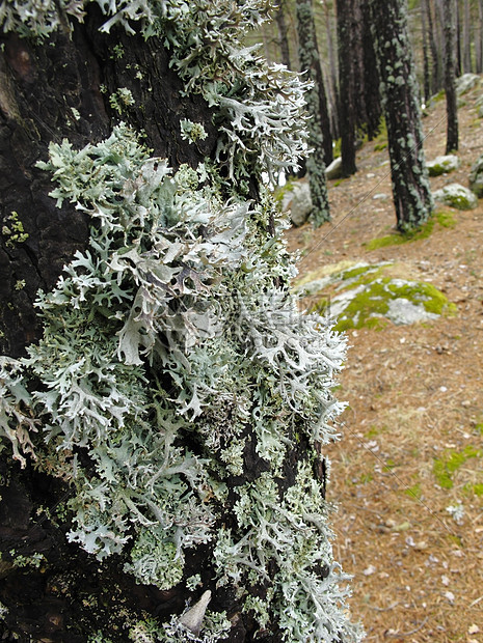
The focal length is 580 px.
Input: Is it the point at x=383, y=543 or the moss-covered rock at x=379, y=298 that's closer to the camera?
Output: The point at x=383, y=543.
Input: For this image, determine the depth of the point at x=150, y=446.
Output: 135 centimetres.
Input: Please tell me the depth of the point at x=342, y=463 as seen from the camera.
Output: 269 centimetres.
Input: If I'm looking through this camera, how far away is the point at x=218, y=523?
Output: 141 centimetres.
